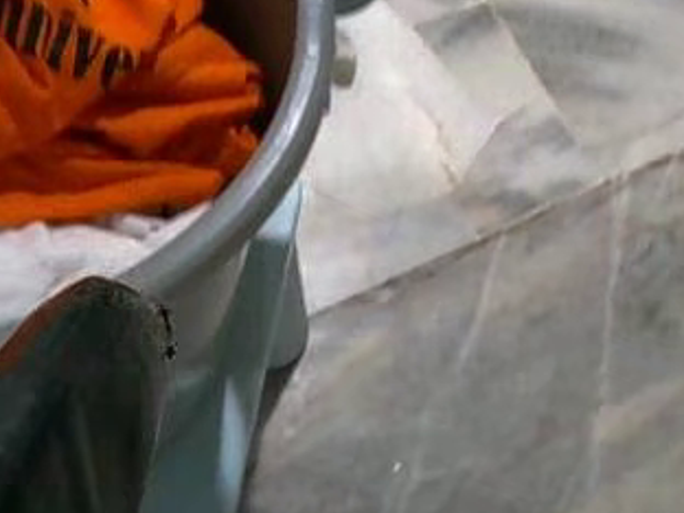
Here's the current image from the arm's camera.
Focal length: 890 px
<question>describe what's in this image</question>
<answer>A grey rounded container holding crumpled orange fabric with dark lettering and some white cloth, on a grey and white stone-look floor, with a dark gripper-like part at the lower left.</answer>
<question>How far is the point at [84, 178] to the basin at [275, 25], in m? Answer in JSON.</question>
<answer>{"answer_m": 0.115}</answer>
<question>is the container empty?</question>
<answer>no, there's cloth in it</answer>
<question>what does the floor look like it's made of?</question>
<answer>marble or similar stone</answer>
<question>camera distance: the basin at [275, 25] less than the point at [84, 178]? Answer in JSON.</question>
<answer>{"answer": false}</answer>
